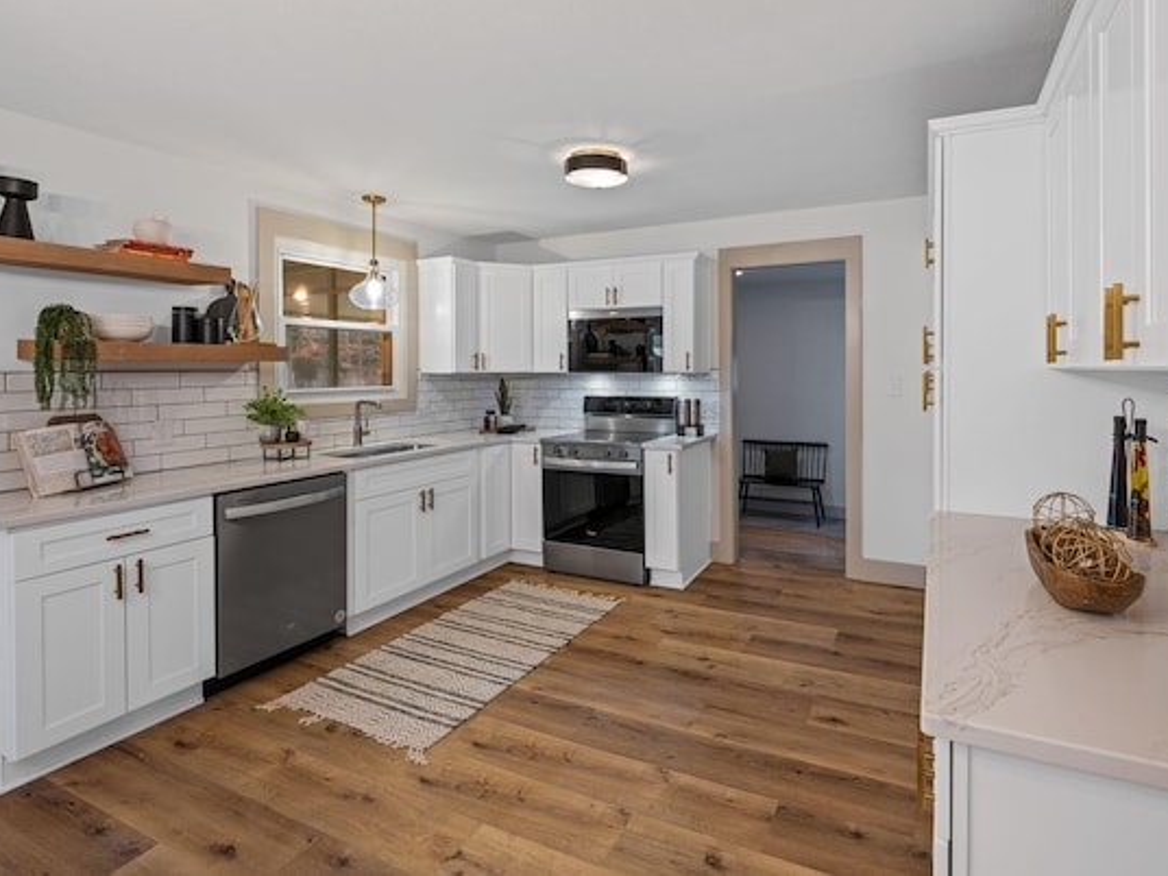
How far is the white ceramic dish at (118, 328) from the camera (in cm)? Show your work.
Opposite edges: (91, 326), (154, 328)
Physical size ≈ 25.5 cm
Size in the image = √((154 − 91)² + (328 − 326)²) = 63 px
Focal length ≈ 660 px
Distance = focal length × physical size / size in the image = 660 × 25.5 / 63 = 267.1 cm
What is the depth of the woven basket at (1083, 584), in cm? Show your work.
Opposite edges: (1025, 543), (1144, 590)
Physical size ≈ 24.0 cm
Size in the image = √((1144 − 1025)² + (590 − 543)²) = 128 px
Distance = focal length × physical size / size in the image = 660 × 24.0 / 128 = 123.8 cm
